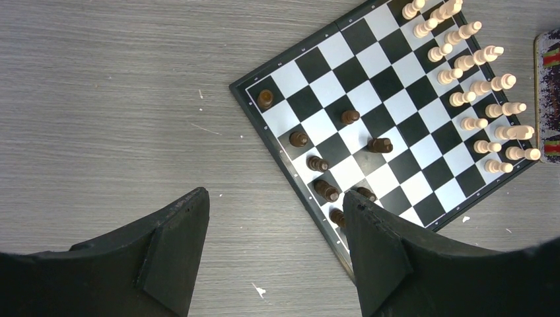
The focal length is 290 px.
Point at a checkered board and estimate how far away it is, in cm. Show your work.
Position in the image: (358, 67)
Endpoints: (329, 24), (450, 220)
Apparent size = sqrt((450 - 329)^2 + (220 - 24)^2) = 230 px
Actual size: about 27.6 cm
Depth = focal length * actual size / apparent size = 290 * 27.6 / 230 = 34.8 cm
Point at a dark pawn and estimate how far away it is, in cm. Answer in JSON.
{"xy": [380, 145], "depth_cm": 30.5}
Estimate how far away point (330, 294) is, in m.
0.356
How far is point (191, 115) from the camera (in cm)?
32.7
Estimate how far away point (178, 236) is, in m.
0.103
